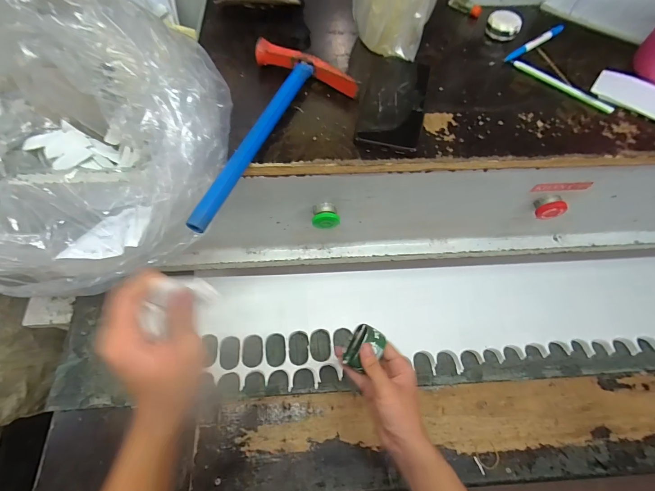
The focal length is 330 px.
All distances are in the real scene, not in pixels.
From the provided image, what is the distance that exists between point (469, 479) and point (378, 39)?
0.666m

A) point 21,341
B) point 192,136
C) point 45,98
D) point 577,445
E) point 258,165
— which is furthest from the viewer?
point 21,341

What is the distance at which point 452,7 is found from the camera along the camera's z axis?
0.538 metres

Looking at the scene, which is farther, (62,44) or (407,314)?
(407,314)

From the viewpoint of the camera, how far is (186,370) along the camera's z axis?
0.280 metres

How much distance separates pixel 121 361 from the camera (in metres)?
0.255

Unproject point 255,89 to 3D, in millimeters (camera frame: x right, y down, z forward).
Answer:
(-101, -219, 460)

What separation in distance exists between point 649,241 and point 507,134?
0.425 metres

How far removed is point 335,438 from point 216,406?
20.5 cm

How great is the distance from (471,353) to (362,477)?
0.901 feet

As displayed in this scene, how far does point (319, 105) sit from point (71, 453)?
2.283ft

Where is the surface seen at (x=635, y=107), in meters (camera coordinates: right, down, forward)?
(0.400, -0.179, 0.426)

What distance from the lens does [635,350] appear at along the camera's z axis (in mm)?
588

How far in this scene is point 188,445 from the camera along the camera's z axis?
0.538m

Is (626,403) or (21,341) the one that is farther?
(21,341)

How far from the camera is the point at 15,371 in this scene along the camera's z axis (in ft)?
2.584

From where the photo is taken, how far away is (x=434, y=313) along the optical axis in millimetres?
603

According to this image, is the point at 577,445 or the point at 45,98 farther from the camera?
the point at 577,445

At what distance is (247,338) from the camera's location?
59.1 centimetres

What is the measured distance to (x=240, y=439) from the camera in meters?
0.533

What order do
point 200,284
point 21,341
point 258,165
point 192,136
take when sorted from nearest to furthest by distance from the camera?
1. point 200,284
2. point 192,136
3. point 258,165
4. point 21,341

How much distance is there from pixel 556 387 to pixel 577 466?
11.7 cm

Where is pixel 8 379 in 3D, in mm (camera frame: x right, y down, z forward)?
(-756, 318, 778)
